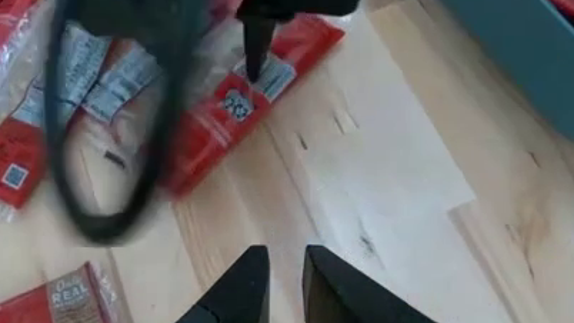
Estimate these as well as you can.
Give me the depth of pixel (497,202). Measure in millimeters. Roughly 292 mm from the viewpoint.
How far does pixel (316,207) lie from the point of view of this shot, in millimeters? Estimated at 290 mm.
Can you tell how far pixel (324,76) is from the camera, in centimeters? 32.8 cm from the camera.
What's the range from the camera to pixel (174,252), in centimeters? That's 27.7 cm.
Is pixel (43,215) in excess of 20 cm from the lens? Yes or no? yes
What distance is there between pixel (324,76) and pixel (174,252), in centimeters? That's roughly 15.6 cm.
